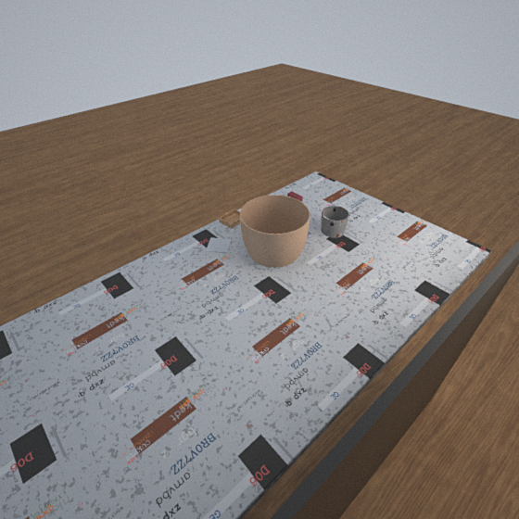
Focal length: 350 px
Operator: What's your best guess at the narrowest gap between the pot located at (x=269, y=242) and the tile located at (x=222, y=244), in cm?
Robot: 5.9
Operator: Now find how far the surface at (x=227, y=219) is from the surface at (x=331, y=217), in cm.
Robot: 35.4
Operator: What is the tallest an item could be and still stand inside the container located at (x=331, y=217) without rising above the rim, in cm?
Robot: 6.5
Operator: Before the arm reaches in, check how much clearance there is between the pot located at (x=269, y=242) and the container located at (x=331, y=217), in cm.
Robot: 7.9
